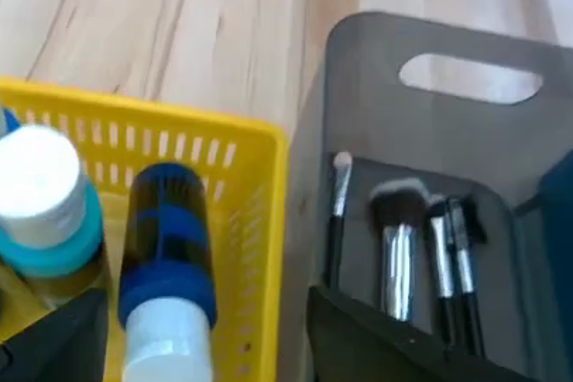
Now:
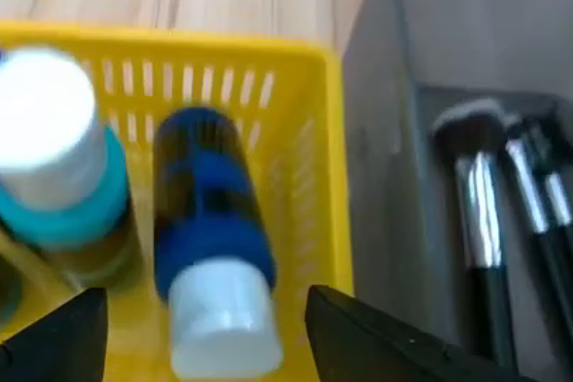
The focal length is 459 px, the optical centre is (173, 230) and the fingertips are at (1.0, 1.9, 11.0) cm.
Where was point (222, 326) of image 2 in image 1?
[166, 352]
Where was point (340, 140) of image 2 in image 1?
[282, 204]
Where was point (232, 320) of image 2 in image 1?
[174, 348]
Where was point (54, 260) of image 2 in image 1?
[34, 286]
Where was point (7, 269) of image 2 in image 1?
out of view
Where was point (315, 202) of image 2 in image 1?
[257, 255]
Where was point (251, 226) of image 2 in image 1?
[202, 270]
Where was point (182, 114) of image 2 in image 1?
[157, 169]
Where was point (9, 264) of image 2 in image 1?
out of view
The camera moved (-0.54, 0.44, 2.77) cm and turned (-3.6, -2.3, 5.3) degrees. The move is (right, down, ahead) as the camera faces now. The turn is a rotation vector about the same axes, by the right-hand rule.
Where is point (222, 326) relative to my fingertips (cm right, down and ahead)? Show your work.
In image 1: (166, 352)
Lens distortion: small
Corrected for the turn = (166, 352) rotated by (3.6, 2.3, -5.3) degrees = (194, 321)
Shift in x = 194 - 222 = -28 px
Pixels from centre = 194 - 173 = 21 px
Depth = (focal length * move right - pixels from centre * move ahead) / shift = (459 * (-0.54) - 21 * 2.77) / (-28) = (-247.86 - 58.17) / (-28) = -306.03 / (-28) = 10.9 cm
Right of the camera = (x - centre x) * depth / focal length = (222 - 173) * 10.9 / 459 = 1.2 cm
Down from the camera = (y - centre y) * depth / focal length = (326 - 230) * 10.9 / 459 = 2.3 cm
Offset = (right, down, depth) - fingertips = (1.2, 2.3, 10.9) - (1.0, 1.9, 11.0) = (0.2, 0.4, -0.1) cm
Between the fingers? yes
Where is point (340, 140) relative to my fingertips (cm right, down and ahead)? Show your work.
In image 1: (282, 204)
Lens distortion: small
Corrected for the turn = (282, 204) rotated by (3.6, 2.3, -5.3) degrees = (298, 164)
Shift in x = 298 - 340 = -42 px
Pixels from centre = 298 - 173 = 125 px
Depth = (focal length * move right - pixels from centre * move ahead) / shift = (459 * (-0.54) - 125 * 2.77) / (-42) = (-247.86 - 346.25) / (-42) = -594.11 / (-42) = 14.1 cm
Right of the camera = (x - centre x) * depth / focal length = (340 - 173) * 14.1 / 459 = 5.1 cm
Down from the camera = (y - centre y) * depth / focal length = (140 - 230) * 14.1 / 459 = -2.8 cm
Offset = (right, down, depth) - fingertips = (5.1, -2.8, 14.1) - (1.0, 1.9, 11.0) = (4.1, -4.7, 3.1) cm
Between the fingers? no
